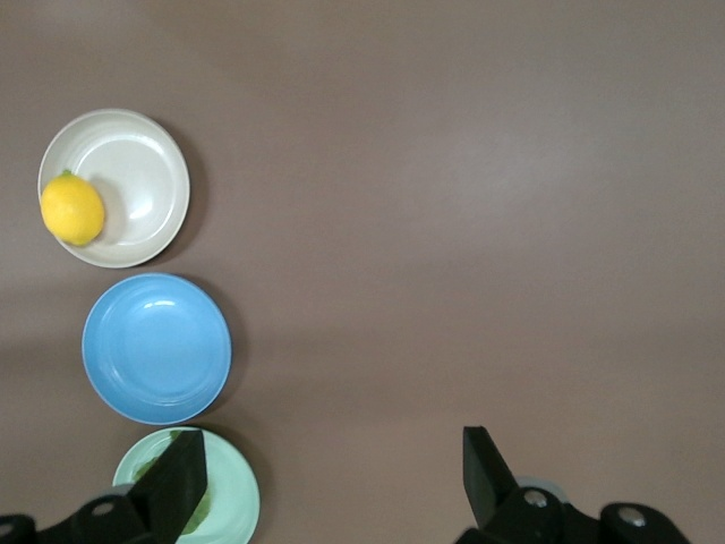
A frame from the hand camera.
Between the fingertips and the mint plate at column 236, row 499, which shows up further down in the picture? the mint plate at column 236, row 499
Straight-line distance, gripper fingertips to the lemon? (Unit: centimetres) 44.8 centimetres
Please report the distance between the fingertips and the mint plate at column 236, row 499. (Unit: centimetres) 44.8 centimetres
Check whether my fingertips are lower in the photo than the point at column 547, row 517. no
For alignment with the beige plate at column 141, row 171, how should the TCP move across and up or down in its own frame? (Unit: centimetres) left: 24.1 centimetres and up: 13.6 centimetres
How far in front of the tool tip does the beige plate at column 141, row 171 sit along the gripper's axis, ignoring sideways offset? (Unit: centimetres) 35.2 centimetres
